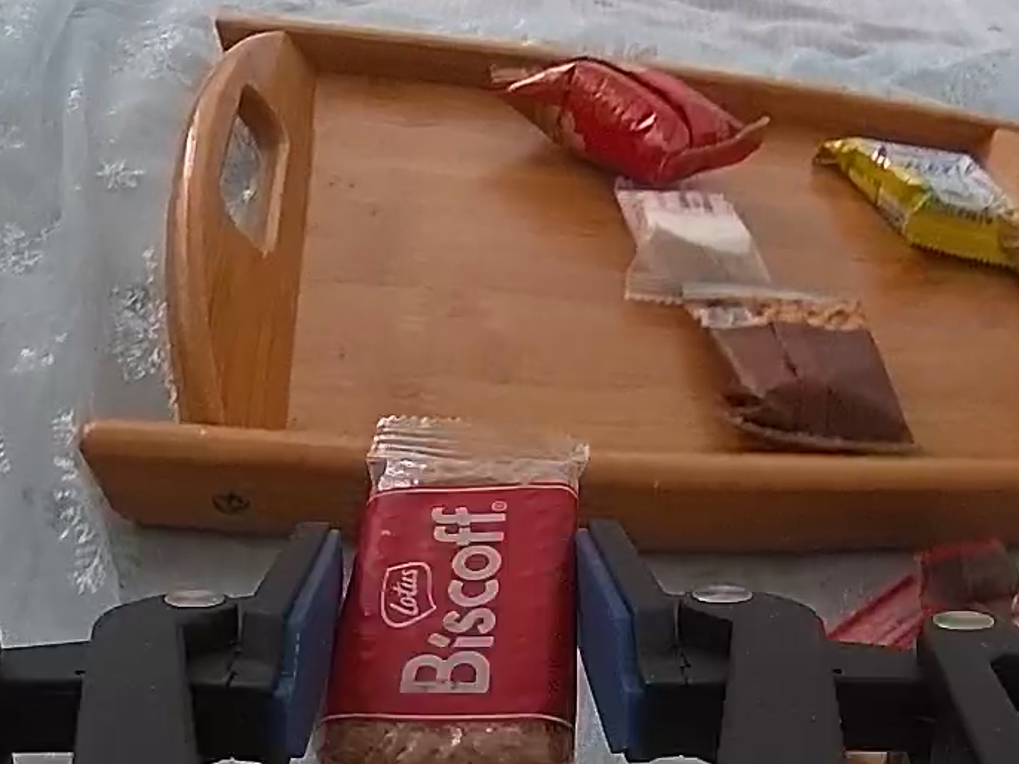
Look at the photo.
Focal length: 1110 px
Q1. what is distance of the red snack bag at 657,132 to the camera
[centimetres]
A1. ~36.5 cm

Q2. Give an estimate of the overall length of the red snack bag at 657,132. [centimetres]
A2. ~7.9 cm

